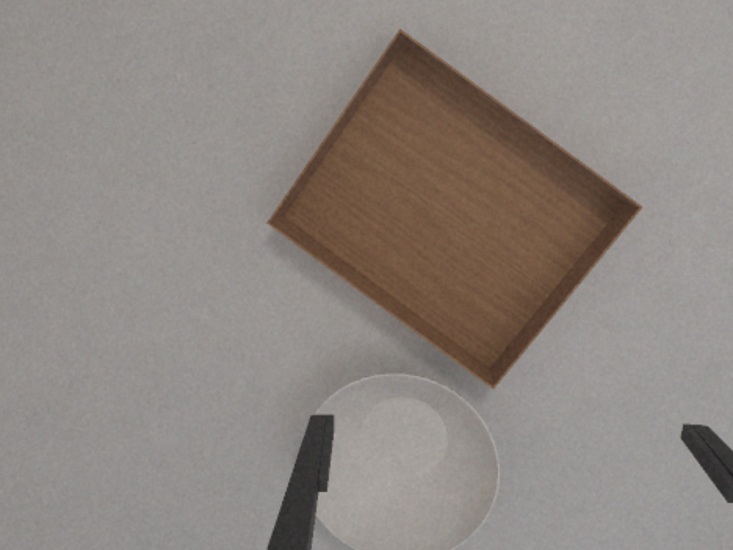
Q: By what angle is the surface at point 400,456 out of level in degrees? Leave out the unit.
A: 0
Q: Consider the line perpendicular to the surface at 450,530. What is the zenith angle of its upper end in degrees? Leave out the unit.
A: 63
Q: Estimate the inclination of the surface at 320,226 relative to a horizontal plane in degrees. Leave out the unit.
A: 0
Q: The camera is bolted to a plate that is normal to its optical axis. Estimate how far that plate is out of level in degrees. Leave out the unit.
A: 14
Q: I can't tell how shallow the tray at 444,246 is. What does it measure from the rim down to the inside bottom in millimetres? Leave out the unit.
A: 41
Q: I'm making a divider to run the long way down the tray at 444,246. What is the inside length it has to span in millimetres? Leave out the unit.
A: 198
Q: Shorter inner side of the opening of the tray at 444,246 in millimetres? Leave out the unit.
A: 159
